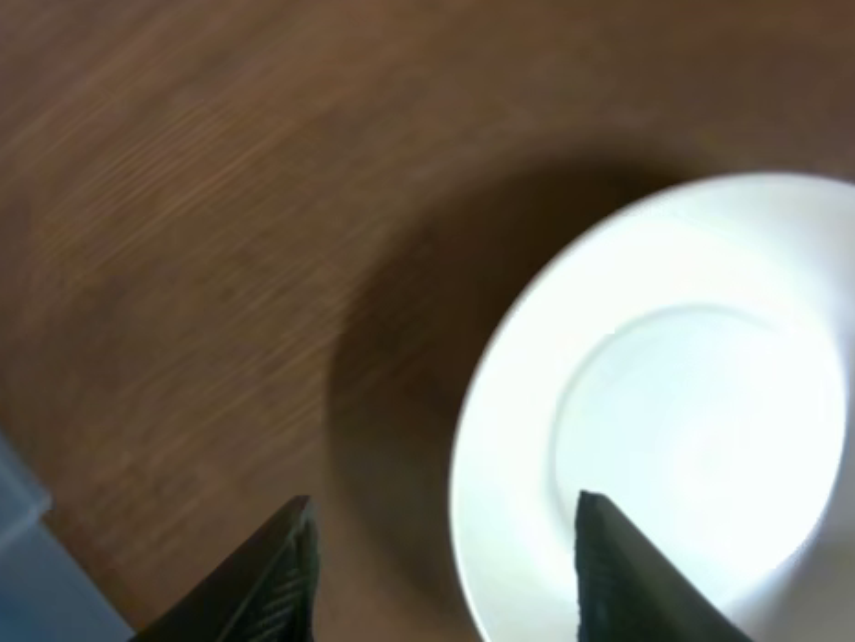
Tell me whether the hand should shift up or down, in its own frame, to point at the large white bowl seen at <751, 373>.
Down.
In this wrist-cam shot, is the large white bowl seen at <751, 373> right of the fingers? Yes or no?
Yes.
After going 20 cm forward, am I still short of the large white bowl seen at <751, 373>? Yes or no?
No.
